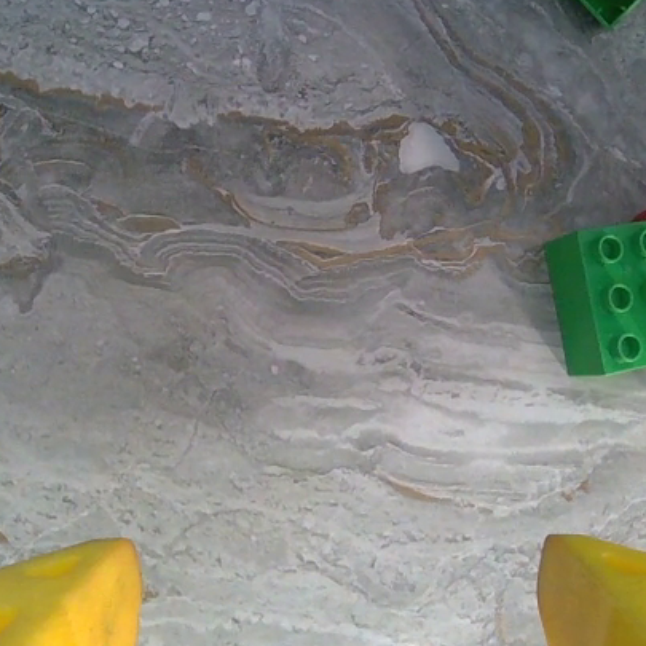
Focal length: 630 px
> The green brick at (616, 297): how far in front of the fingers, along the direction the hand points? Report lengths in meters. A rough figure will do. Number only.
0.12
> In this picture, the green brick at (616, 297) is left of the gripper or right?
right
